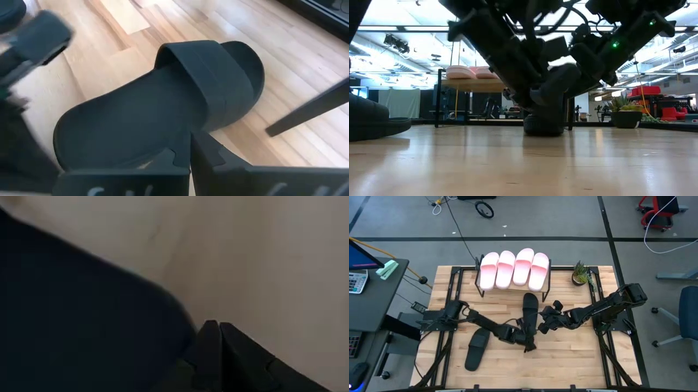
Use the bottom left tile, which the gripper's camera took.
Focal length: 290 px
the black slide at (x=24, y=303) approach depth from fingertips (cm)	4.2
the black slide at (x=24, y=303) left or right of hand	left
